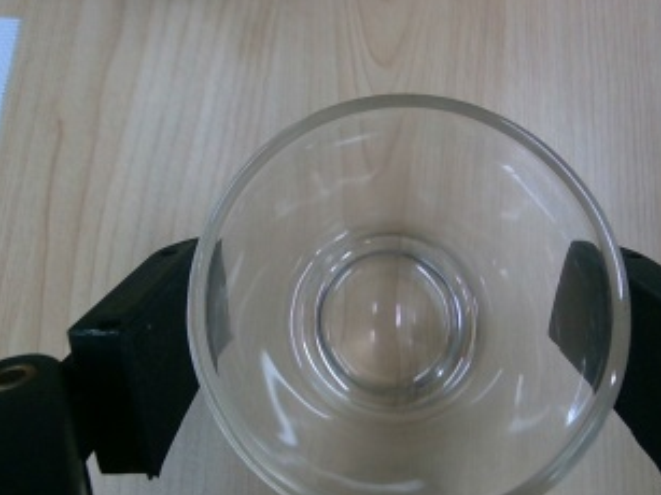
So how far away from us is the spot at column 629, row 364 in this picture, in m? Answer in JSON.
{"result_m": 0.079}

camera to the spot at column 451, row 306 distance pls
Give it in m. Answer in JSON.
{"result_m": 0.153}

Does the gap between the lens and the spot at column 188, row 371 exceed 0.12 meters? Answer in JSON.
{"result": false}

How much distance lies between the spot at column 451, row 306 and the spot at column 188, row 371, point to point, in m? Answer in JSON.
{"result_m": 0.093}

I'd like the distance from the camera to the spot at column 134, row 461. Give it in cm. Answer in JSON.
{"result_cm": 7.4}

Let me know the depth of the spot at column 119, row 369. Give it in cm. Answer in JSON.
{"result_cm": 6.8}

